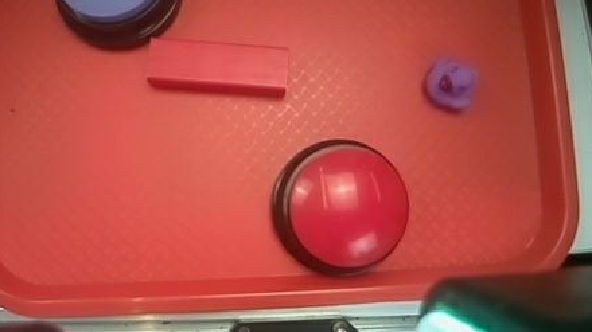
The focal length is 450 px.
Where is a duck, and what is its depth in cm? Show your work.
Location: (451, 85)
Edge pixels: (426, 76), (473, 92)
Apparent size = √((473 - 426)² + (92 - 76)²) = 50 px
True size ≈ 3.4 cm
Distance = focal length · true size / apparent size = 450 · 3.4 / 50 = 30.6 cm
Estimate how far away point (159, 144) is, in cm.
29.5
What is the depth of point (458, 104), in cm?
29.6
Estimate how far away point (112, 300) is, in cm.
27.5
